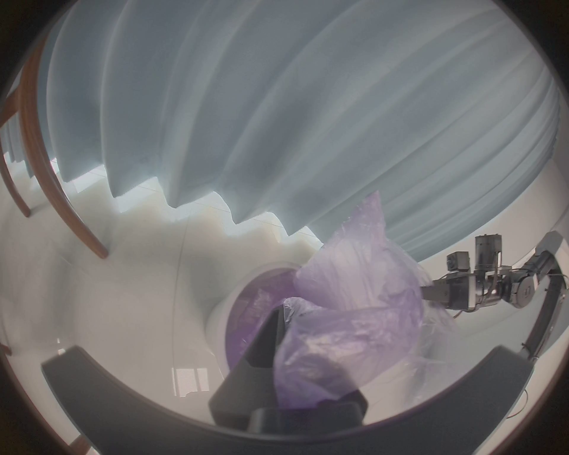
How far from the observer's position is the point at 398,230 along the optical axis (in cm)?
73.2

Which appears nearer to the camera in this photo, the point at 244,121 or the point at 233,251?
the point at 244,121

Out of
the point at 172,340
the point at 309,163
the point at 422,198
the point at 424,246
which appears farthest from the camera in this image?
the point at 424,246

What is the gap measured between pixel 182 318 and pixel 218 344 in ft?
0.786

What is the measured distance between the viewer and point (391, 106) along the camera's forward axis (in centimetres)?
26.2

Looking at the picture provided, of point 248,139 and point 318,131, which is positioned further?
point 248,139

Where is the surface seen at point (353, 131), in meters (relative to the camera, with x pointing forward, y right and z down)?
(0.330, 0.177, -0.248)

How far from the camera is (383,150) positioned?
32.4 cm

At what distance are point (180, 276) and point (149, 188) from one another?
0.282m

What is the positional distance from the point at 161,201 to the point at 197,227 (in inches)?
5.29

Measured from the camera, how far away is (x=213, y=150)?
0.954ft

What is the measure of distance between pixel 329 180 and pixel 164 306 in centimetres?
54.3

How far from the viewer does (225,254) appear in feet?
1.416

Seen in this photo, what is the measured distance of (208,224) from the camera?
0.439 m

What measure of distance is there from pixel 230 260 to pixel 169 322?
22.8 cm

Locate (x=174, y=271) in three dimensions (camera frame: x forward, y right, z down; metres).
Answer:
(0.322, -0.271, 0.108)

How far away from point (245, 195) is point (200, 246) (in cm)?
19.0

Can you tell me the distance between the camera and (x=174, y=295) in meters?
0.295

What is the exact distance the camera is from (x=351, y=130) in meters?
0.330

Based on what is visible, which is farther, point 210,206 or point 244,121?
point 210,206

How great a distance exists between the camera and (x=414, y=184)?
411 mm

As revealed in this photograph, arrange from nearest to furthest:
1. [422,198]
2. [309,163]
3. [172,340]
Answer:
[172,340] → [309,163] → [422,198]

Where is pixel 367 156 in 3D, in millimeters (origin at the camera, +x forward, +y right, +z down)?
(352, 218, -189)
